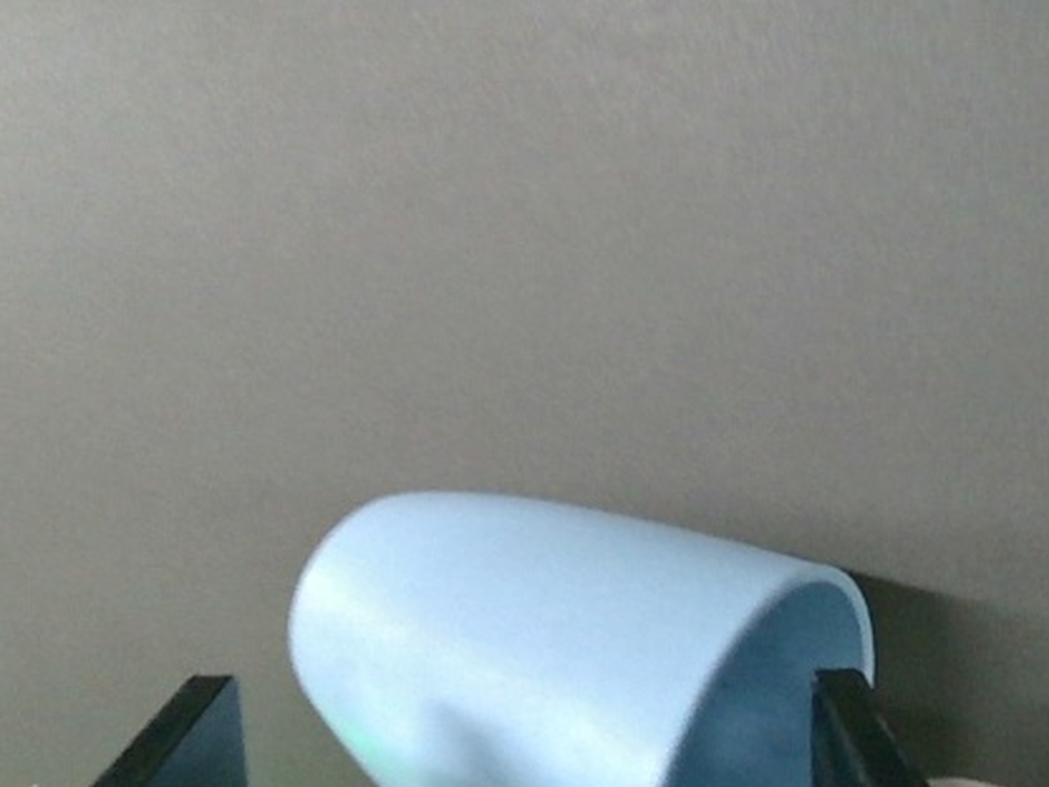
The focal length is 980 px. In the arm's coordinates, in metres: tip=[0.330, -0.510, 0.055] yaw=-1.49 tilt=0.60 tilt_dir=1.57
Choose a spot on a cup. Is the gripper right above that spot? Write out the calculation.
Cup: at (571, 684)
Where the gripper would land: (531, 736)
Offset right in the image ~ 0.010 m
Offset up in the image ~ 0.012 m
Image right, in the arm's axes = (cos(yaw), sin(yaw)) = (cos(-1.49), sin(-1.49)) = (0.081, -0.997)
Image up, in the arm's axes = (-sin(yaw), cos(yaw)) = (0.997, 0.081)
Move = offset right * image right + offset up * image up = 0.010 * (0.081, -0.997) + 0.012 * (0.997, 0.081) = (0.013, -0.009) m
Goal = tip + move = (0.330, -0.510) + (0.013, -0.009) = (0.343, -0.519) m
Distance to move = sqrt(0.013**2 + (-0.009)**2) = 0.016 m
Lined up (within 0.02 m)? 0.016 < 0.02, so yes
